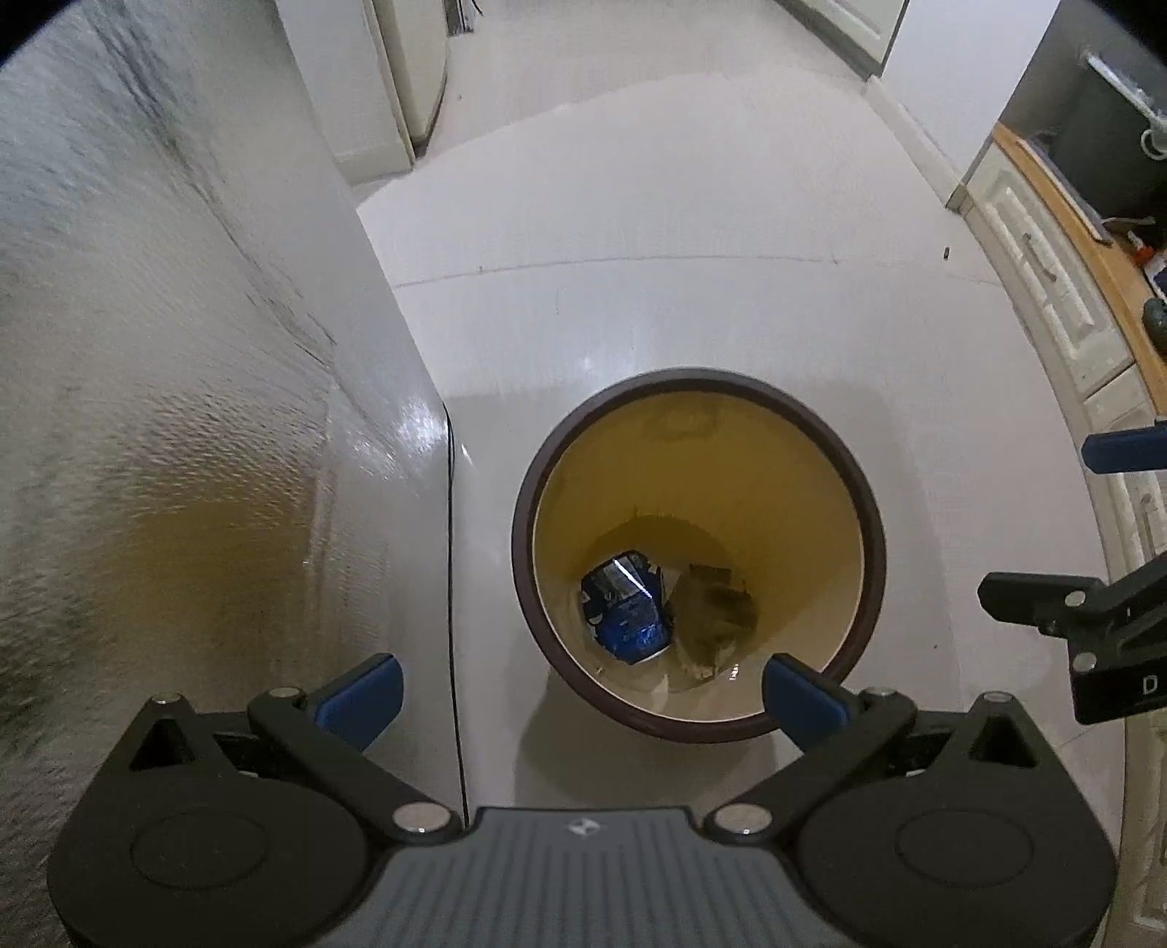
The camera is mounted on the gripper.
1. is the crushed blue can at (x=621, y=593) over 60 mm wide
yes
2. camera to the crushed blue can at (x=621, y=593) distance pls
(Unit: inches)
~21 in
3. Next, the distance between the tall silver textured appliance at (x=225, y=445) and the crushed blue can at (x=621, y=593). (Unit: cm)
~42 cm
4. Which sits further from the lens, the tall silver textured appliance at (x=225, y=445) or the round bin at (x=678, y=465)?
the round bin
